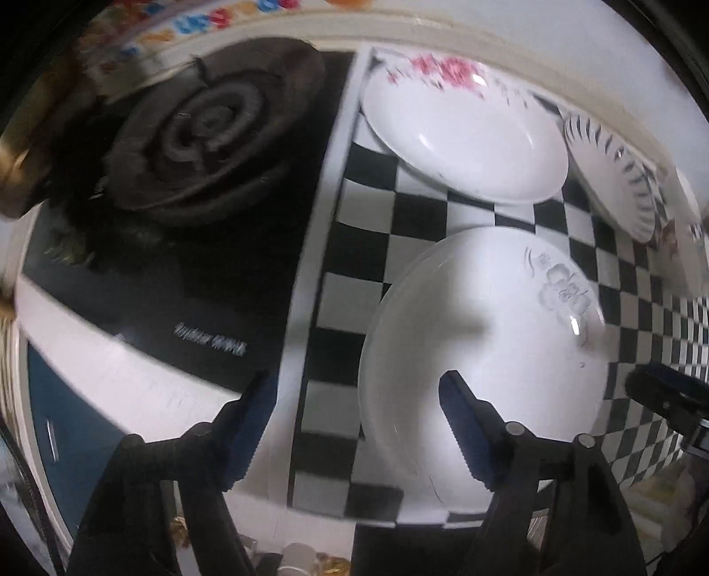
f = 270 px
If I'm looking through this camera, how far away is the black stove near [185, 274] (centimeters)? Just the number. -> 21.1
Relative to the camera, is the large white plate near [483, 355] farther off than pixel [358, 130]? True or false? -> false
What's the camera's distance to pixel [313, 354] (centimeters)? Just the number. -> 19.7
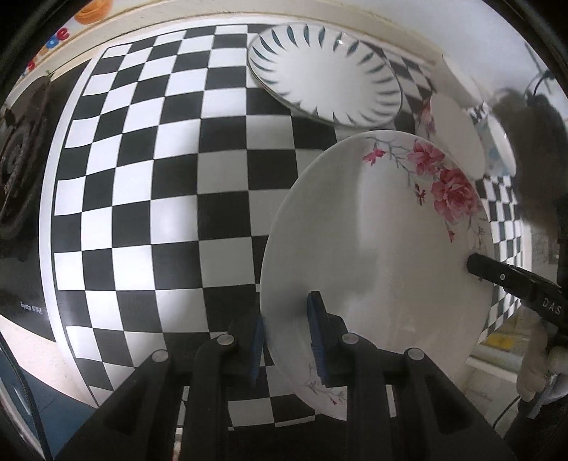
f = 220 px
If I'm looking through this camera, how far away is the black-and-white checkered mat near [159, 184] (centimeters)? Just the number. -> 18.8
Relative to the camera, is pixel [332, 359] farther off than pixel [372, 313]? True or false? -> false
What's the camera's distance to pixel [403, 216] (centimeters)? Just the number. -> 17.4
